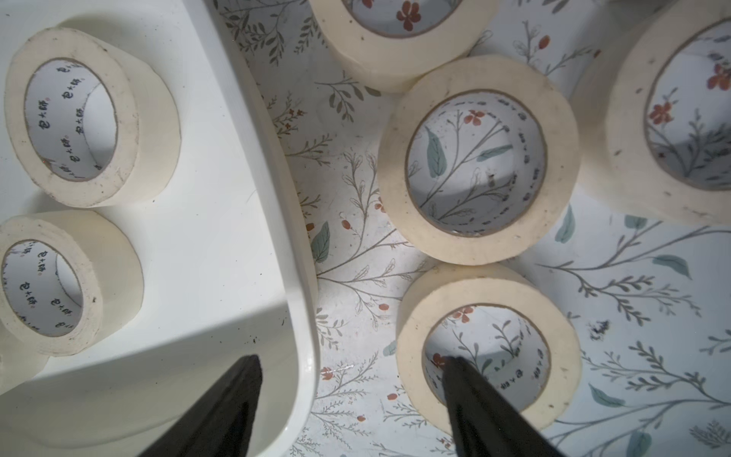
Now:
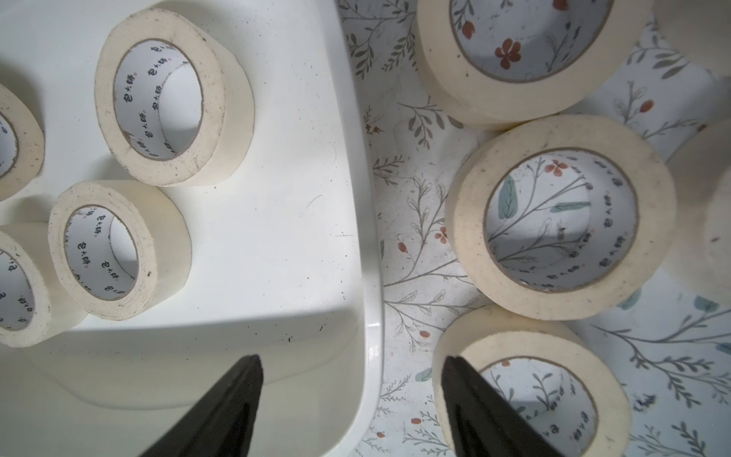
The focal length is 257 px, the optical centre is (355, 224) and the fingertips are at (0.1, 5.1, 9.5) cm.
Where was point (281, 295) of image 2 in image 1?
[238, 297]
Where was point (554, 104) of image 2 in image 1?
[450, 52]
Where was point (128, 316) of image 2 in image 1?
[81, 348]
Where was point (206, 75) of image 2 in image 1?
[113, 85]
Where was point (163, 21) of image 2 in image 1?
[62, 38]
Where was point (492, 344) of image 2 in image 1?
[438, 299]
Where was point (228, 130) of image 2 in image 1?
[147, 137]
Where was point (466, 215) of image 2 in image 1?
[388, 176]
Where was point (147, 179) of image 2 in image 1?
[74, 202]
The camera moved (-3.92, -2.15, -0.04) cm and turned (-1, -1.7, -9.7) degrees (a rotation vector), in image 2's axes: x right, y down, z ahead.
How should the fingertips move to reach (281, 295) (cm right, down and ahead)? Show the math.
In image 1: (238, 297)
Lens distortion: small
Without the rotation = (238, 297) rotated by (1, 1.7, 9.7) degrees = (238, 272)
Disparity in x = 238 - 281 = -43 px
Pixels from centre = 238 - 355 = -117 px
Depth = (focal length * move right - pixels from centre * move ahead) / disparity = (257 * (-3.92) - (-117) * (-0.04)) / (-43) = (-1007.44 - 4.68) / (-43) = -1012.12 / (-43) = 23.5 cm
Right of the camera: about -6.8 cm
Down from the camera: about 6.0 cm
From the fingertips = (right, down, depth) - fingertips = (-6.8, 6.0, 23.5) - (0.1, 5.1, 9.5) = (-6.9, 0.9, 14.0) cm
Between the fingers? no
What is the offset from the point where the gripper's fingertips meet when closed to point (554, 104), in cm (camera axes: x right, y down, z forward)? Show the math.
In image 1: (450, 52)
Lens distortion: small
Without the rotation = (450, 52) rotated by (1, 1.7, 9.7) degrees = (489, 63)
Disparity in x = 489 - 554 = -65 px
Pixels from centre = 489 - 355 = 134 px
Depth = (focal length * move right - pixels from centre * move ahead) / disparity = (257 * (-3.92) - 134 * (-0.04)) / (-65) = (-1007.44 - (-5.36)) / (-65) = -1002.08 / (-65) = 15.4 cm
Right of the camera: about 12.0 cm
Down from the camera: about -6.7 cm
From the fingertips = (right, down, depth) - fingertips = (12.0, -6.7, 15.4) - (0.1, 5.1, 9.5) = (11.9, -11.8, 5.9) cm
Between the fingers? no
